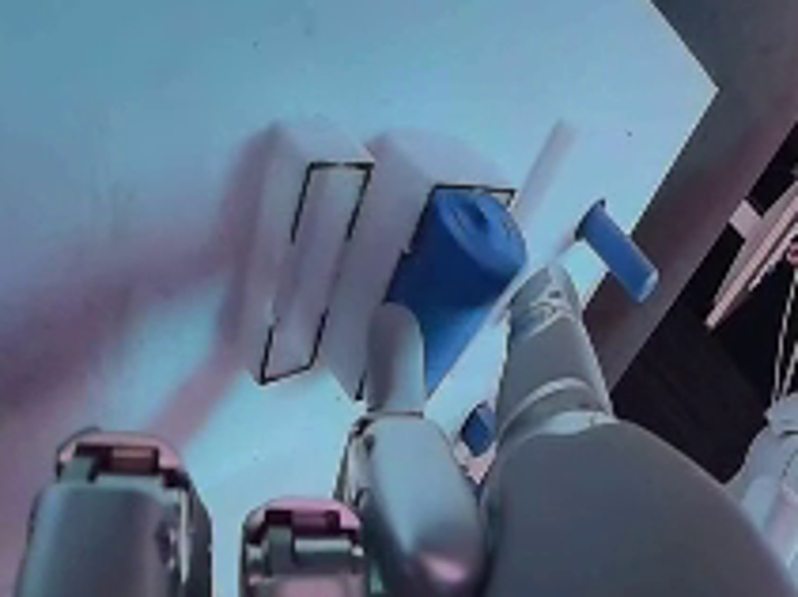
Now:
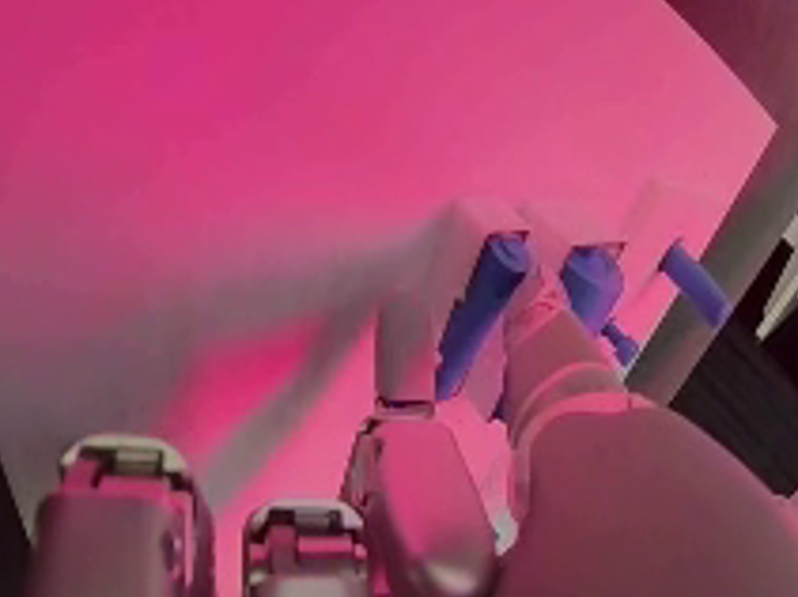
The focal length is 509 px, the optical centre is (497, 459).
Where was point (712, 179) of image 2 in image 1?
[642, 139]
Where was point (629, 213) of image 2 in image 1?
[538, 161]
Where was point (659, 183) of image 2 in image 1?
[573, 132]
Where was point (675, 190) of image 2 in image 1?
[593, 143]
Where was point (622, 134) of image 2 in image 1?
[516, 64]
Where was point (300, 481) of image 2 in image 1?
hidden
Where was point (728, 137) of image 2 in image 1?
[658, 92]
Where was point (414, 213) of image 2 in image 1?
[232, 140]
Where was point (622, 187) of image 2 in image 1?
[522, 129]
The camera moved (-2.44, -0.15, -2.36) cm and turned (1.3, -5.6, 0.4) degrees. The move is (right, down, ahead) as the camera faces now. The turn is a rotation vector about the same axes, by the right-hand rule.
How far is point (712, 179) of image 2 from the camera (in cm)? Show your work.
Same point in image 1: (642, 139)
Lens distortion: too large to triangulate
Depth ~ 25.0 cm
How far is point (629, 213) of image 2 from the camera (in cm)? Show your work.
Same point in image 1: (538, 161)
Lens distortion: too large to triangulate
Depth ~ 19.9 cm
